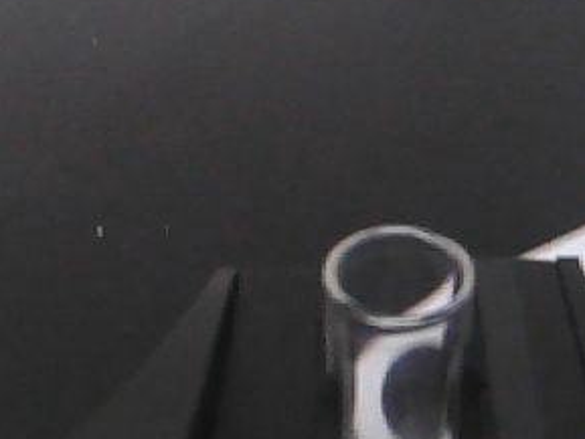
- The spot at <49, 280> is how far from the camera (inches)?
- It's roughly 14.3in from the lens.
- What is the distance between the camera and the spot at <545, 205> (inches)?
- About 14.3in.
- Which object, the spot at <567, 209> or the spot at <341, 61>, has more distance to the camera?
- Farther: the spot at <341, 61>
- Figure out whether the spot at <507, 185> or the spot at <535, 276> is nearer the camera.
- Pretty sure it's the spot at <535, 276>.
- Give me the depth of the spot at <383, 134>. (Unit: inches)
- Estimated at 16.3in.
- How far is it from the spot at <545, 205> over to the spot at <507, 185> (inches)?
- 0.7in
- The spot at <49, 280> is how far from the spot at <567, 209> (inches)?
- That's roughly 7.3in.
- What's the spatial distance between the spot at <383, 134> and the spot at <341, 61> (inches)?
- Around 2.7in, point to point.
